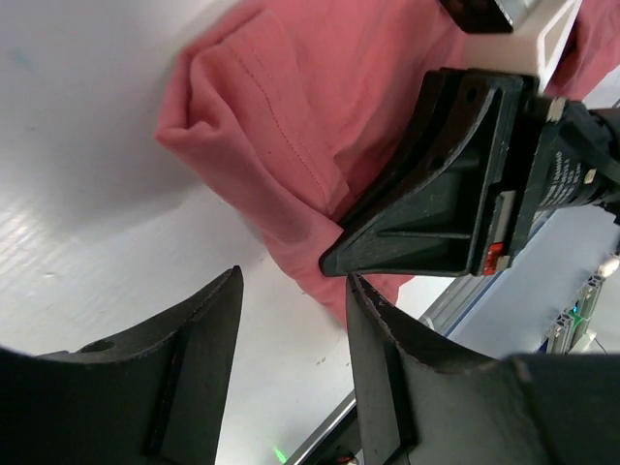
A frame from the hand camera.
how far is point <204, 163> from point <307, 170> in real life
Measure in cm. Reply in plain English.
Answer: Looks like 5.9 cm.
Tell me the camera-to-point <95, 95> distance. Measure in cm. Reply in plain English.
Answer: 13.7 cm from the camera.
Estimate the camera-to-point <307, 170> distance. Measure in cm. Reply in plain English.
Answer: Depth: 18.5 cm.
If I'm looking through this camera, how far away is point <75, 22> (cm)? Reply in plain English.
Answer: About 12.4 cm from the camera.
